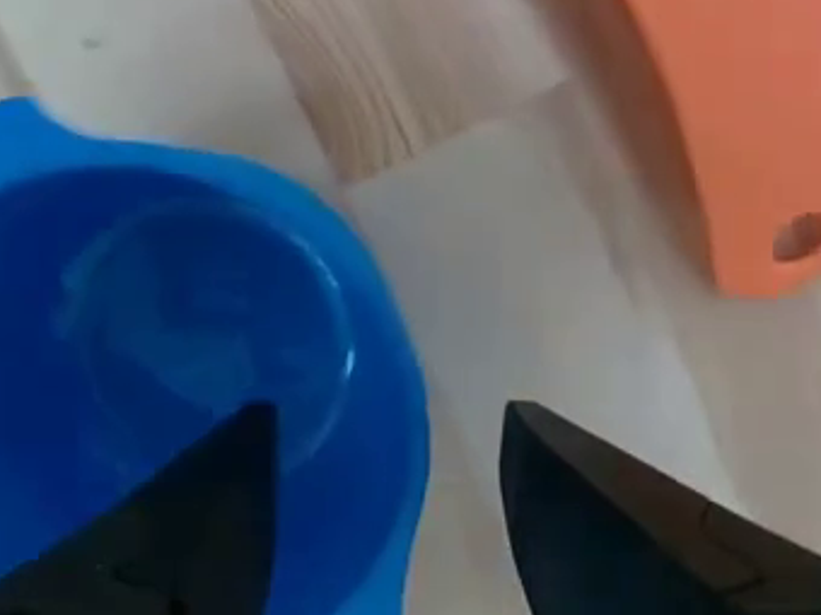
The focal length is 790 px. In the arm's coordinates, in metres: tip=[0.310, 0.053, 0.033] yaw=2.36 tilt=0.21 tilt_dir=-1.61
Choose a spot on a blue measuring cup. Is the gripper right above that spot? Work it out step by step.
Blue measuring cup: at (119, 420)
Where the gripper would land: (405, 357)
Gap right in the picture ≈ -0.055 m
Gap up in the picture ≈ -0.014 m
Picture right, in the arm's axes = (cos(yaw), sin(yaw)) = (cos(2.36), sin(2.36)) = (-0.710, 0.704)
Picture up, in the arm's axes = (-sin(yaw), cos(yaw)) = (-0.704, -0.710)
Move = gap right * picture right + gap up * picture up = -0.055 * (-0.710, 0.704) + (-0.014) * (-0.704, -0.710) = (0.049, -0.029) m
Goal = tip + move = (0.310, 0.053) + (0.049, -0.029) = (0.359, 0.024) m
Length of the move = sqrt(0.049^2 + (-0.029)^2) = 0.057 m
Lined up (within 0.02 m)? 0.057 >= 0.02, so no
